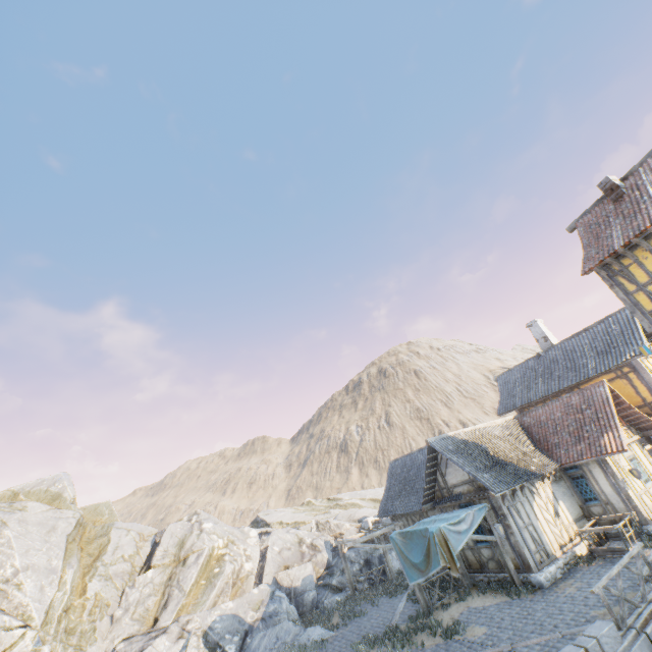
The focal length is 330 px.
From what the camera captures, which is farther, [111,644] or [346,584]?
[346,584]

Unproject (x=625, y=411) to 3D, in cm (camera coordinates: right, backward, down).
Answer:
(1561, -1702, 444)

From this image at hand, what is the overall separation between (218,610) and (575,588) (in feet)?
54.9

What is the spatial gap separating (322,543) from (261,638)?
10098 mm

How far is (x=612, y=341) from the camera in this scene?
19.7 meters

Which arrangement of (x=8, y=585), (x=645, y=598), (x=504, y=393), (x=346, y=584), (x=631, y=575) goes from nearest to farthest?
(x=645, y=598) < (x=631, y=575) < (x=8, y=585) < (x=346, y=584) < (x=504, y=393)

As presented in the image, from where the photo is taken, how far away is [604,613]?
9.68 meters

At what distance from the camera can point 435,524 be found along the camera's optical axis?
14.3 metres

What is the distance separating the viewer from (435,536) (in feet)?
41.5

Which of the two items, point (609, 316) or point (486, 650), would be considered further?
point (609, 316)

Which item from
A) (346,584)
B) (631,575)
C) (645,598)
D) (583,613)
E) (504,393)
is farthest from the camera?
(504,393)

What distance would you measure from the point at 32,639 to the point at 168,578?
628 centimetres

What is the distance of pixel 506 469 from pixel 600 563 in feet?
14.2

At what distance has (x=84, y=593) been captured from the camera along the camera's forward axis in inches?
712

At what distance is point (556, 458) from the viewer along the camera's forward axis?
16.7 metres

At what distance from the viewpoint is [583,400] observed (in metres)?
17.2

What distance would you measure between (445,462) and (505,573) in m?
4.85

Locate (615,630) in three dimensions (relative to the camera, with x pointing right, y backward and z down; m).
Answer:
(7.20, -8.10, 7.56)

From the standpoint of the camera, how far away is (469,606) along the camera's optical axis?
13148 mm

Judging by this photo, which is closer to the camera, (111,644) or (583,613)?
(583,613)

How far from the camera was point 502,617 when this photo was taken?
1142cm

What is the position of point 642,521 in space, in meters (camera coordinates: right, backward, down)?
(13.68, -14.10, 8.44)

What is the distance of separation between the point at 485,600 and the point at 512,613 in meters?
2.00
